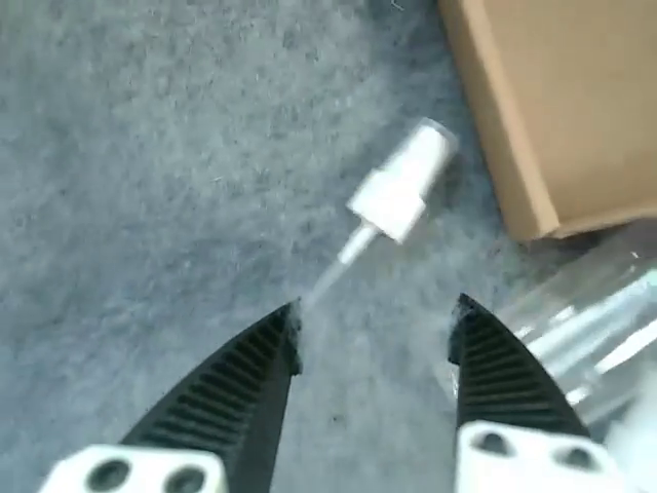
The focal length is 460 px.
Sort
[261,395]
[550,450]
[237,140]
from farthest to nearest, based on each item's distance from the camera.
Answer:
[237,140] > [261,395] > [550,450]

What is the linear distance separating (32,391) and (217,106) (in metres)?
0.15

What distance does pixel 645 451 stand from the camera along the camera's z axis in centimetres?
15.1

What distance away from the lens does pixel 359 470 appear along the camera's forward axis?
0.592ft

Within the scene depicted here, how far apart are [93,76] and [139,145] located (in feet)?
0.12

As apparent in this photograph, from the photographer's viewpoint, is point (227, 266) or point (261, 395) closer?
point (261, 395)

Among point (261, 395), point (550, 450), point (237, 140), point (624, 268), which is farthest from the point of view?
point (237, 140)

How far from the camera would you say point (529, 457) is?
7.4 centimetres

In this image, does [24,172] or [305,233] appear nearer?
[305,233]

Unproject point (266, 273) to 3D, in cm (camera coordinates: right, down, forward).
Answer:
(-2.5, 1.1, 18.7)

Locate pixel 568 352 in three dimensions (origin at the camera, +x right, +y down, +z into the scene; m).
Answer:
(0.086, 0.038, 0.167)

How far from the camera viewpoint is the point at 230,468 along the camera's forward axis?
0.250 ft

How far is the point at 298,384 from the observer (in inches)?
7.26

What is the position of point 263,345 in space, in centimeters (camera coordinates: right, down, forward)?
(-1.6, 2.4, 11.4)

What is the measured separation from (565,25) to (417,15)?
0.05 metres

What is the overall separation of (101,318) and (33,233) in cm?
4.9

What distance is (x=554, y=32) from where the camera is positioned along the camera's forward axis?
167mm

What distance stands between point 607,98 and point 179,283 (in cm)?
17.6

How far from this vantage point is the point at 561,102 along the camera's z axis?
0.17 meters

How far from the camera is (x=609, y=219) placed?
0.13 m

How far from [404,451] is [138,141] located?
165mm

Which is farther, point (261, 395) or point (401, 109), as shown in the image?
point (401, 109)

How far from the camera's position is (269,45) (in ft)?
0.61
